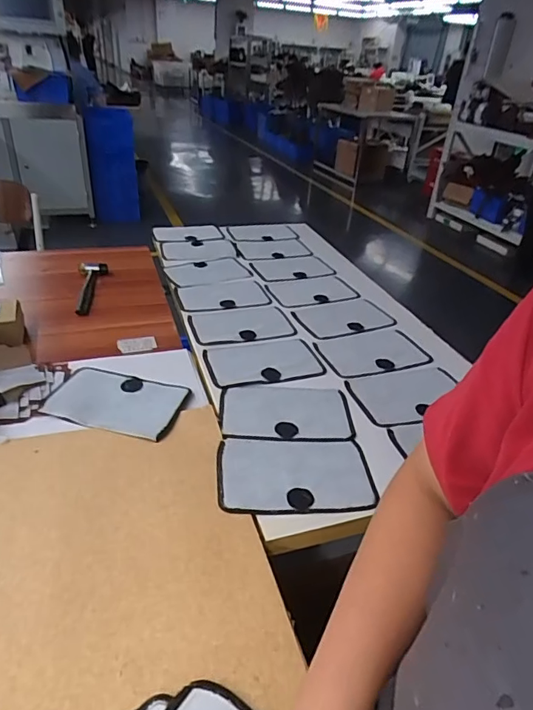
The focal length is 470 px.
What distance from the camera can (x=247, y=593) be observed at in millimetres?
528

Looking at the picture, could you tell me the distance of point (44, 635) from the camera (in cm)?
48.5

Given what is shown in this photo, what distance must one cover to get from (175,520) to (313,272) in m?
0.825

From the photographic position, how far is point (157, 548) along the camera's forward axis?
1.887ft

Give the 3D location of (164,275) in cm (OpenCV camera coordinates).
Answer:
(-26.1, -20.2, 119.9)

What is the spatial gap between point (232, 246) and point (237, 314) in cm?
40.5

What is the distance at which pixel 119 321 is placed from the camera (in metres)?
0.995

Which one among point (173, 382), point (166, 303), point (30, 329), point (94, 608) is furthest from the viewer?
point (166, 303)

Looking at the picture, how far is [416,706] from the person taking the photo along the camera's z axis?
216mm

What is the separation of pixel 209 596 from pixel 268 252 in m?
1.009

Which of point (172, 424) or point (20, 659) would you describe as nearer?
point (20, 659)

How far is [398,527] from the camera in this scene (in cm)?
35.3

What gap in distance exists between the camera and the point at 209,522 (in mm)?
603

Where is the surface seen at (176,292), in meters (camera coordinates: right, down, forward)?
(-0.215, -0.151, 1.131)

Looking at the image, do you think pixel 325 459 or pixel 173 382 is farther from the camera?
pixel 173 382

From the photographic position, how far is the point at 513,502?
213 millimetres

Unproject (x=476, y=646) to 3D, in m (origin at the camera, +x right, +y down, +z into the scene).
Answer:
(0.086, 0.119, 0.193)

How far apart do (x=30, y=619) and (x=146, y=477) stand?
214 mm

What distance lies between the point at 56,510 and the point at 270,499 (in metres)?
0.278

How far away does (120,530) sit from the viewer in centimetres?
59.3

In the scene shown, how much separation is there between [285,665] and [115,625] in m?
0.182

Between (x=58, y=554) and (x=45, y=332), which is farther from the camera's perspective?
(x=45, y=332)

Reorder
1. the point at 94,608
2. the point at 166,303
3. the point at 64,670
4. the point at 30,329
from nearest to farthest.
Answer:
the point at 64,670 → the point at 94,608 → the point at 30,329 → the point at 166,303
